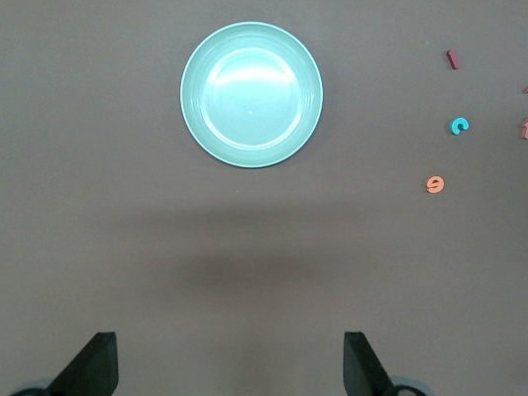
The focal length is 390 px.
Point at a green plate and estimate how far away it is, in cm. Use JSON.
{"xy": [253, 95], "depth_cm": 54.7}
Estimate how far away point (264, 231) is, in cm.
58.9
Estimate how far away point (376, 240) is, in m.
0.595
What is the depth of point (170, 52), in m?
0.541
